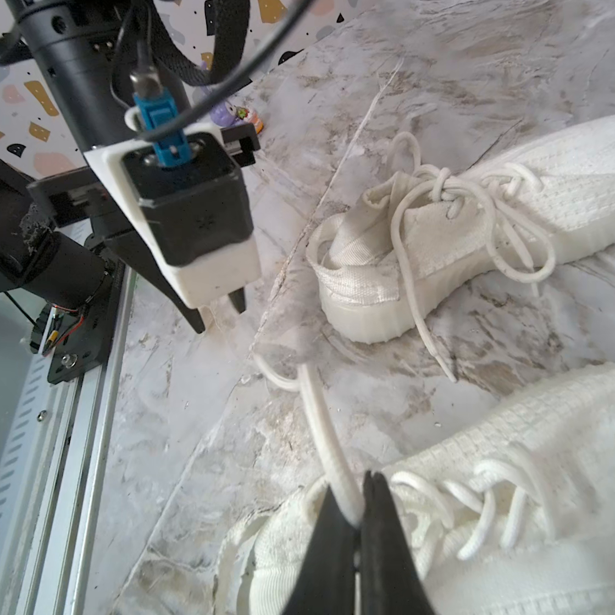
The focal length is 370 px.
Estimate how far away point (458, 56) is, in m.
0.381
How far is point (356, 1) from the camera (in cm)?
55.5
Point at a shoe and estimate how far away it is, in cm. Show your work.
Pixel: (566, 192)
Endpoints: (338, 331), (585, 122)
Apparent size = √((585 - 338)² + (331 - 122)²) = 324 px
Actual size ≈ 20.5 cm
Distance from the camera = focal length × actual size / apparent size = 370 × 20.5 / 324 = 23.4 cm
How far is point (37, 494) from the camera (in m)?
0.309
